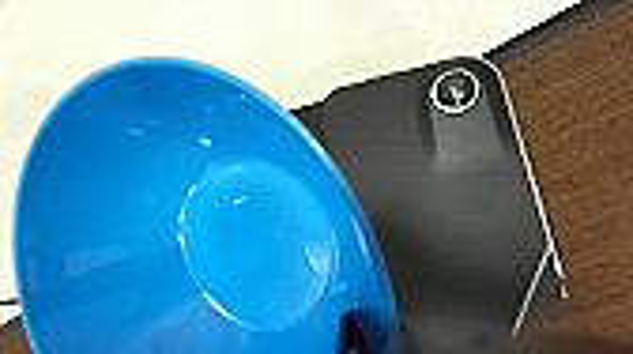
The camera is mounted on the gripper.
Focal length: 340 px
Operator: Please tell me the depth of the blue bowl near <190, 227> as seen from the camera. (Unit: inches) Answer in a sentence.
Robot: Measured from the camera, the blue bowl near <190, 227> is 8 inches away.
Operator: Determine whether pixel <487, 235> is positioned at a distance of less than 30 inches from the camera. Reply YES or NO.
Robot: YES.
Operator: Give an estimate of the distance between pixel <487, 235> and pixel <178, 239>. (Unit: inches) Answer in a sentence.
Robot: The straight-line distance between pixel <487, 235> and pixel <178, 239> is 13 inches.
